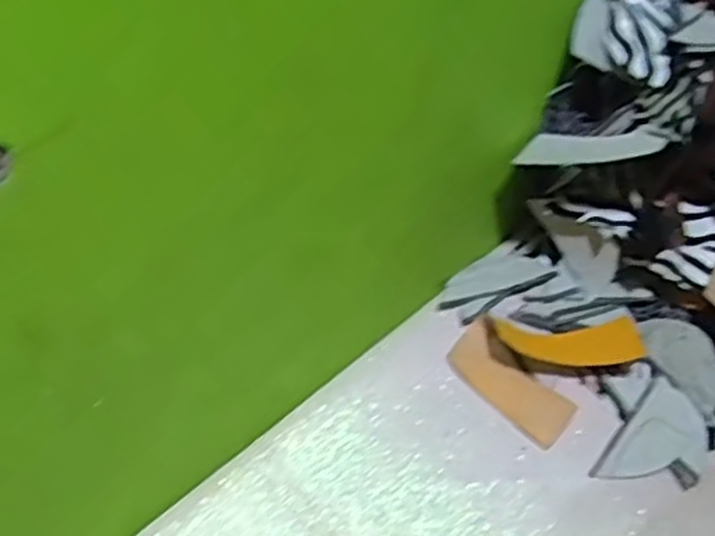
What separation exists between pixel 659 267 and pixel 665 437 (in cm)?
14.9

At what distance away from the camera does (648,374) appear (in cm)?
68.2

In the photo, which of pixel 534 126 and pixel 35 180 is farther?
pixel 534 126

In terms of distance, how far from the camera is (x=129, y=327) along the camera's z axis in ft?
1.618

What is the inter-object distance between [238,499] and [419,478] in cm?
13.9

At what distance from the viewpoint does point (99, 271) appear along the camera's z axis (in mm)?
456

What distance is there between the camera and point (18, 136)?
382mm

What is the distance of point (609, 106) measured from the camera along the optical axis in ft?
2.314

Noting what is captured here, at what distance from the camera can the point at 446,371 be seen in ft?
2.299

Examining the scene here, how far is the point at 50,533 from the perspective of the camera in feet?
1.786

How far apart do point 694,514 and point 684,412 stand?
3.50 inches

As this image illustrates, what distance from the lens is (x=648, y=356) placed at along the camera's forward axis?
27.10 inches

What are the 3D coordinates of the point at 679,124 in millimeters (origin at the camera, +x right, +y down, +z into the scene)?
(253, -112, 623)

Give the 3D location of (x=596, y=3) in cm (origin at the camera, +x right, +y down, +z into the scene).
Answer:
(19.9, -21.8, 66.7)

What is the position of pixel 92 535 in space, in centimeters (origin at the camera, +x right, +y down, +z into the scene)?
(-17.4, 17.9, 57.0)

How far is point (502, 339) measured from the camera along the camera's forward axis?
2.281 feet

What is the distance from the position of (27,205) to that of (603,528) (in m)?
0.451

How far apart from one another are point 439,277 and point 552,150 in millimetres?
171

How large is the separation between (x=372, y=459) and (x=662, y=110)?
0.366 metres
